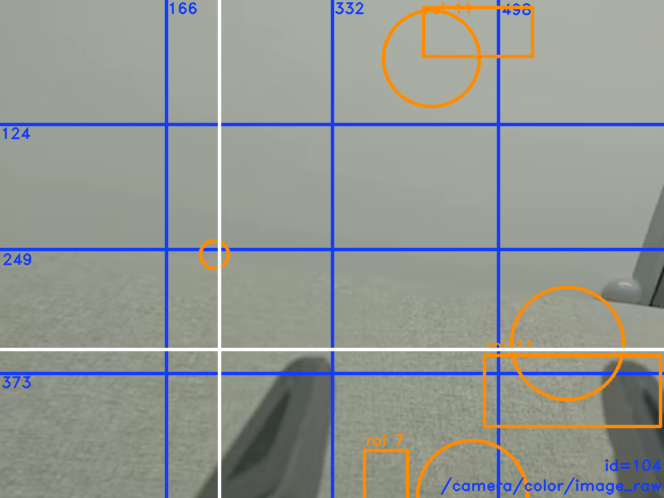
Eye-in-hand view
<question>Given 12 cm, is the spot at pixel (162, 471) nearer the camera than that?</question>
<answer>no</answer>
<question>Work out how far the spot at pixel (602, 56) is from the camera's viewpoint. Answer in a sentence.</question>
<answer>The range from the camera to the spot at pixel (602, 56) is 59.0 cm.</answer>
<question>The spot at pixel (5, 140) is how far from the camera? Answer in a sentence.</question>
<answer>The spot at pixel (5, 140) is at a depth of 70.2 cm.</answer>
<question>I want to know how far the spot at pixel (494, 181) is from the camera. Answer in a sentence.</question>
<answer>The range from the camera to the spot at pixel (494, 181) is 65.1 cm.</answer>
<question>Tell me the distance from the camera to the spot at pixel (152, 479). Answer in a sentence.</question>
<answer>From the lens, the spot at pixel (152, 479) is about 24.3 cm away.</answer>
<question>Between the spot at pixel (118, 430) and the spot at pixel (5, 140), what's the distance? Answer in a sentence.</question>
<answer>The estimated distance from the spot at pixel (5, 140) to the spot at pixel (118, 430) is 50.6 cm.</answer>
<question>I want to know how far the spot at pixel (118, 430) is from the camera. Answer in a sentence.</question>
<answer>The spot at pixel (118, 430) appears at a camera distance of 26.5 cm.</answer>
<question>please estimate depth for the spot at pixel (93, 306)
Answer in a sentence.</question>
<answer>By my estimate, the spot at pixel (93, 306) is 34.7 cm from the camera.</answer>
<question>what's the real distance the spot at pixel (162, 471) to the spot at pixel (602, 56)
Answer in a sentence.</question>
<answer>The vector from the spot at pixel (162, 471) to the spot at pixel (602, 56) has a length of 50.5 cm.</answer>
